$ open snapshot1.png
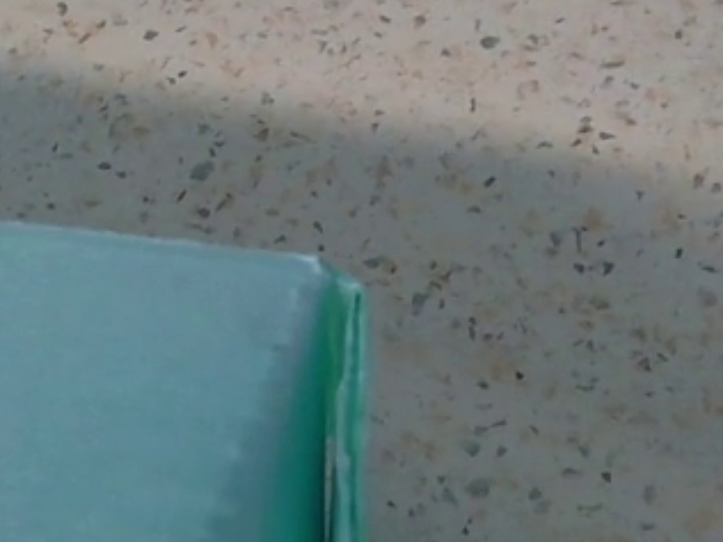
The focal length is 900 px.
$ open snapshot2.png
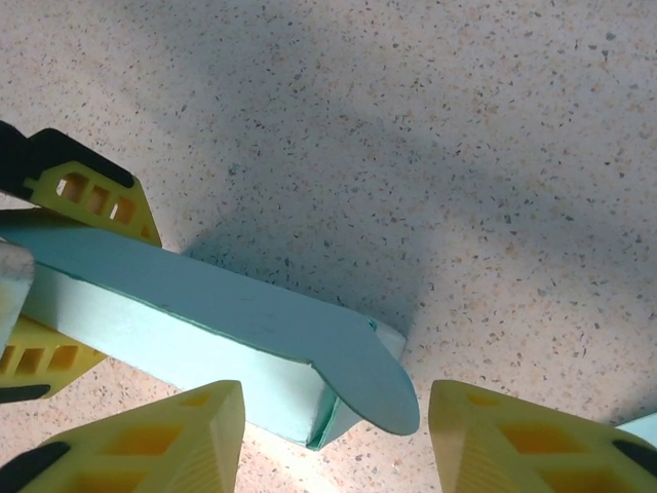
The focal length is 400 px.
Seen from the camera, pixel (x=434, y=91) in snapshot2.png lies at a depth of 226 millimetres.
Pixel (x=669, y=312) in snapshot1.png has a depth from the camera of 158 millimetres.
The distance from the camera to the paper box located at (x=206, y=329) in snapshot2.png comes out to 117 millimetres.
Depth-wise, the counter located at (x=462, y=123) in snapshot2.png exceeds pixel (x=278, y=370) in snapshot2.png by 104 millimetres.
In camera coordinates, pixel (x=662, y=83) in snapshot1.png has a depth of 177 millimetres.
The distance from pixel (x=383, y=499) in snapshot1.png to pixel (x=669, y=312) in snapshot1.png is 59 millimetres.
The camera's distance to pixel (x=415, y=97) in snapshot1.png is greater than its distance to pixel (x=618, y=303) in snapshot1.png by 25 millimetres.
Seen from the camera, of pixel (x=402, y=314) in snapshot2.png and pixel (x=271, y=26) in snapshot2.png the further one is pixel (x=271, y=26) in snapshot2.png.
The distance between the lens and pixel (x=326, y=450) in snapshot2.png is 218 millimetres.
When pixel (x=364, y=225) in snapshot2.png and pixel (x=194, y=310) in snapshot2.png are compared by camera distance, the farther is pixel (x=364, y=225) in snapshot2.png.
